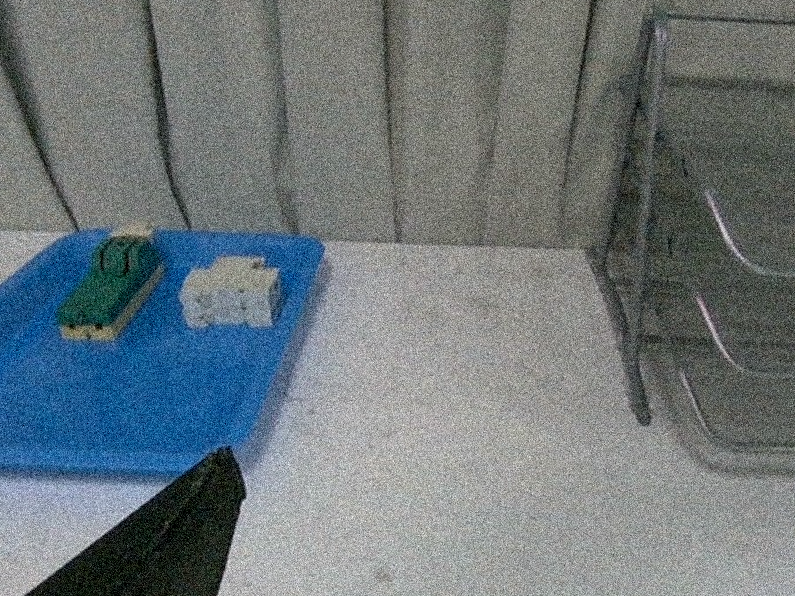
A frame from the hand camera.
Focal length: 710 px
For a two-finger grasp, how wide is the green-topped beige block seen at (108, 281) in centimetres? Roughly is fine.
6 cm
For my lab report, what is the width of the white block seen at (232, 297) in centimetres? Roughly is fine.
8 cm
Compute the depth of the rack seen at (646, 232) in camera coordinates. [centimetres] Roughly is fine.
52 cm
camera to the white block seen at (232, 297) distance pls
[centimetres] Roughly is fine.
60 cm
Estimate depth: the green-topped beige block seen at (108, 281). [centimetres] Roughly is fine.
62 cm
